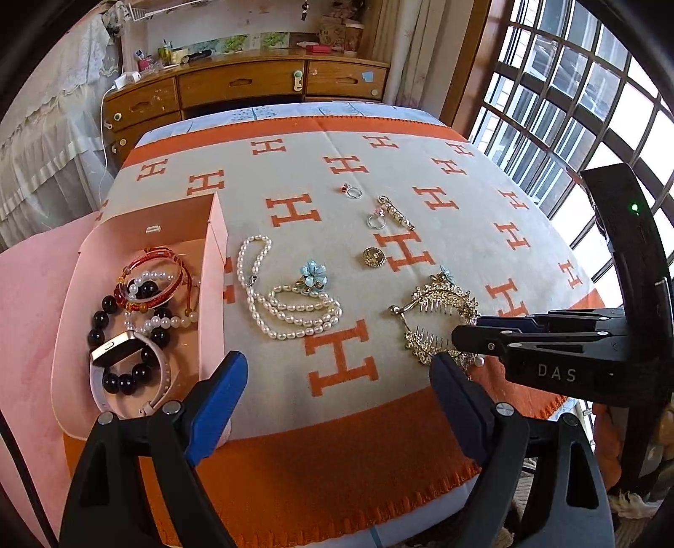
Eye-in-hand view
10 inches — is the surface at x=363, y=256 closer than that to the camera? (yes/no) Yes
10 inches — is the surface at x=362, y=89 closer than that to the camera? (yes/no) No
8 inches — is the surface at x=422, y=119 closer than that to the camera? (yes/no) No
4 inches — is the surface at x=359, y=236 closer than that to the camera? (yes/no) No
